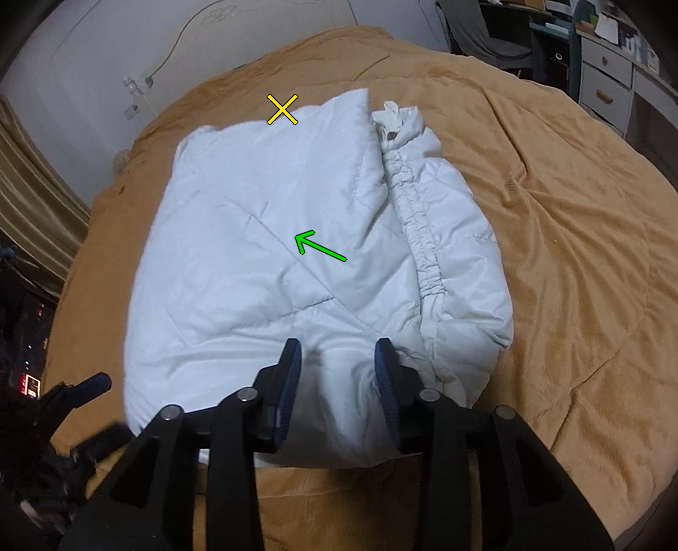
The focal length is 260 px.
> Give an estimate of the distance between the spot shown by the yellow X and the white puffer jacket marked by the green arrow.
About 51.7 cm.
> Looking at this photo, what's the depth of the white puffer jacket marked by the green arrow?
Roughly 14.8 cm from the viewpoint.
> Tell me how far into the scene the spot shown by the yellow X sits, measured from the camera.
It's about 49.9 cm away.
